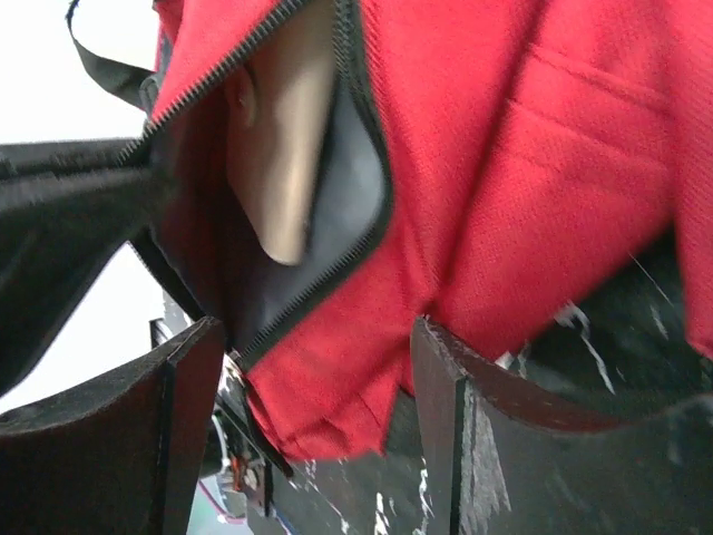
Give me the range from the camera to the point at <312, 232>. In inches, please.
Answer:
approximately 6.2 in
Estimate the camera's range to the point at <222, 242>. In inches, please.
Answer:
approximately 6.9 in
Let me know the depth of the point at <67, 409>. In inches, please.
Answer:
approximately 3.0 in
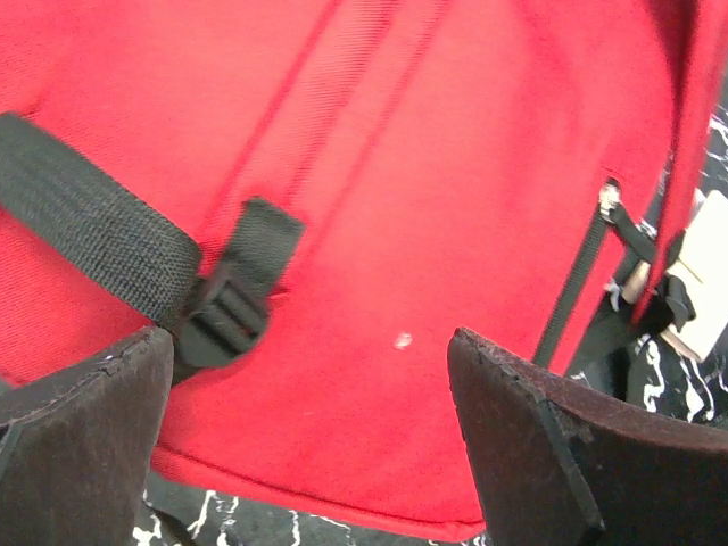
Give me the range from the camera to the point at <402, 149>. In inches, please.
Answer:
approximately 8.8 in
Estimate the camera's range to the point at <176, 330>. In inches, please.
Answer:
approximately 6.7 in
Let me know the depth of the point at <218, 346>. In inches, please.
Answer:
approximately 7.0 in
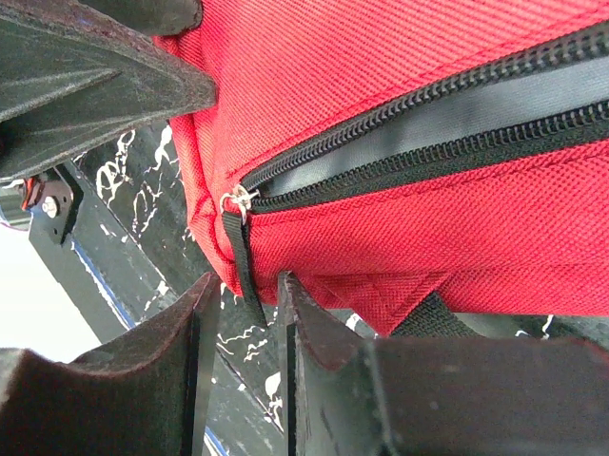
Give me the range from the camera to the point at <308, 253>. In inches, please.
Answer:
approximately 5.5 in
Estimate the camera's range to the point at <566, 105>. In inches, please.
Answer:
approximately 3.9 in
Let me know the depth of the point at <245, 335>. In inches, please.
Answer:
approximately 10.4 in
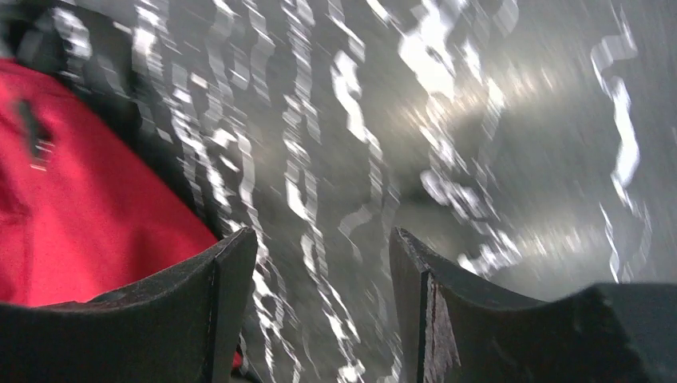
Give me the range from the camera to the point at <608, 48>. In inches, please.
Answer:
approximately 6.8 in
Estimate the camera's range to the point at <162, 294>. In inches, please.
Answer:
approximately 3.0 in
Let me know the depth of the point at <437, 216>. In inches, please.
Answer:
approximately 8.7 in
